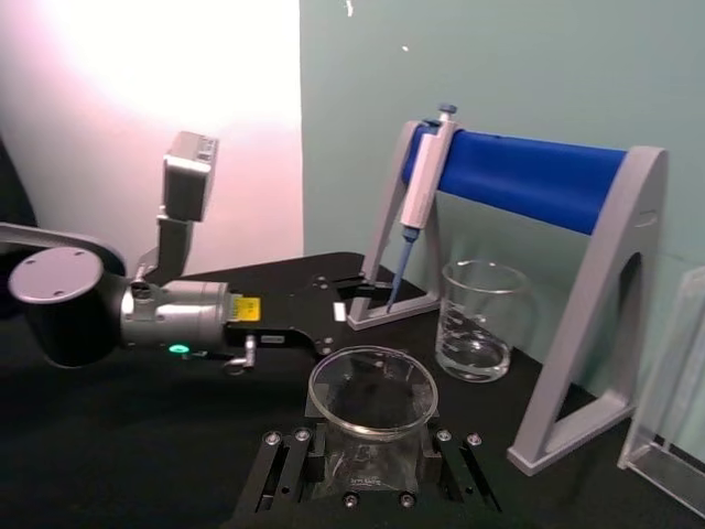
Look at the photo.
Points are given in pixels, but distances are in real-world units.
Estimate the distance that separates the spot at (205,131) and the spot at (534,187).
approx. 30.8 in
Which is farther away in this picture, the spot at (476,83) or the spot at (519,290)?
the spot at (476,83)
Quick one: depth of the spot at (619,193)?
approx. 12.6 in
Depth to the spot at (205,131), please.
approx. 37.8 in
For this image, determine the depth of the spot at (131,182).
approx. 37.0 in
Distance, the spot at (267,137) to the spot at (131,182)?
approx. 12.4 in
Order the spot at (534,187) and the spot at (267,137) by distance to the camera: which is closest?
the spot at (534,187)
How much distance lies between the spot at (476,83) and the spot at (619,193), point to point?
approx. 11.8 in
